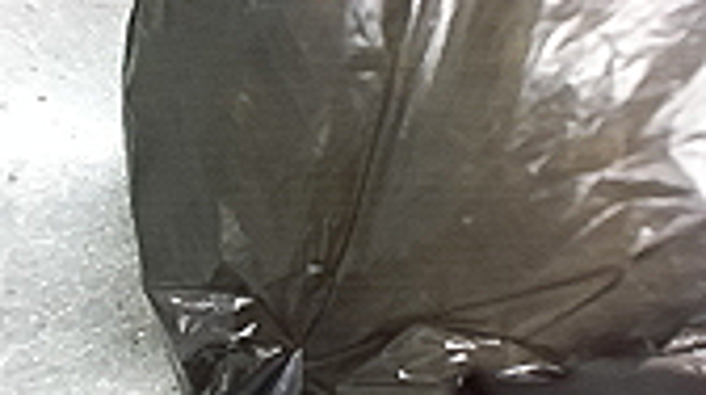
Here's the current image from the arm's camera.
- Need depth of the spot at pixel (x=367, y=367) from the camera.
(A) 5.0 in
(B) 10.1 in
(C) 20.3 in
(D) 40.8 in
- (A)
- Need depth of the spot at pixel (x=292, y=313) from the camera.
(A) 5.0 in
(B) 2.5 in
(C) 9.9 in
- (A)
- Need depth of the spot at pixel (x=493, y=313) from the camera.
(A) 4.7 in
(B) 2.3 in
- (A)
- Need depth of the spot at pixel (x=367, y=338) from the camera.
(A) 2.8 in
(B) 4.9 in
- (B)
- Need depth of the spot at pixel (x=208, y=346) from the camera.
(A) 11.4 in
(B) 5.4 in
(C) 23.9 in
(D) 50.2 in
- (B)
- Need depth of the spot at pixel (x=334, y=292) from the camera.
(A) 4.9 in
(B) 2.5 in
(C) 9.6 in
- (A)
